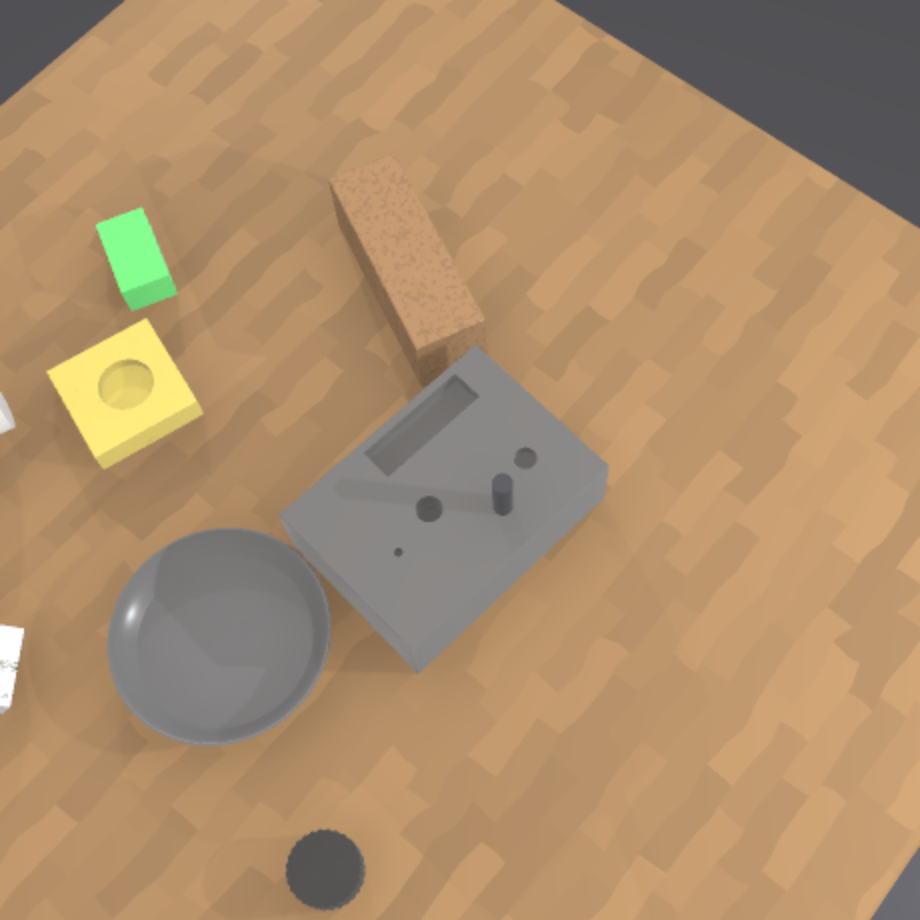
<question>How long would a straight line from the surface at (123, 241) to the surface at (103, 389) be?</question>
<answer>About 93 millimetres.</answer>
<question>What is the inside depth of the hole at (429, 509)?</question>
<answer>About 20 millimetres.</answer>
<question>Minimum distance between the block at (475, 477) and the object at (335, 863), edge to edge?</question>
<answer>About 91 millimetres.</answer>
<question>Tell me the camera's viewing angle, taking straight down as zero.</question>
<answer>About 23°.</answer>
